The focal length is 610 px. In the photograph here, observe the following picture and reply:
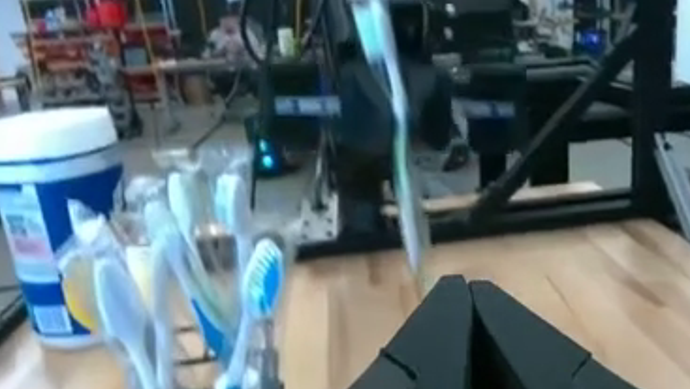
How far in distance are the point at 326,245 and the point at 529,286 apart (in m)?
0.172

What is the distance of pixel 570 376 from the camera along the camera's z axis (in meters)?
0.067

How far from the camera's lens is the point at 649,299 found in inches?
15.76

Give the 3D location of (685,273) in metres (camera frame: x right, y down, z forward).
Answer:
(0.254, 0.059, 0.428)

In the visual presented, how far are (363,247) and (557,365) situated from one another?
0.455 metres

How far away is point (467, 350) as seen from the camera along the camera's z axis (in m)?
0.076

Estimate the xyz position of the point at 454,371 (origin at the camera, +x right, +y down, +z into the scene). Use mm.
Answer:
(13, 21, 70)

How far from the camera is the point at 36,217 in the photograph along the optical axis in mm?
420

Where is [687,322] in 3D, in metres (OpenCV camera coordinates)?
(0.221, 0.083, 0.371)

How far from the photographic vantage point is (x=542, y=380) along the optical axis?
66 mm

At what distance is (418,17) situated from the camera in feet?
1.263

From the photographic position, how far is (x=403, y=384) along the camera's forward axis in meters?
0.067

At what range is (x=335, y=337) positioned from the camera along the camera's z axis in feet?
1.323

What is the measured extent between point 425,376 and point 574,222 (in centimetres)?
51.0

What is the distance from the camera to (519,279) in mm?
451

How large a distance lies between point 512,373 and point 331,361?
0.319 metres
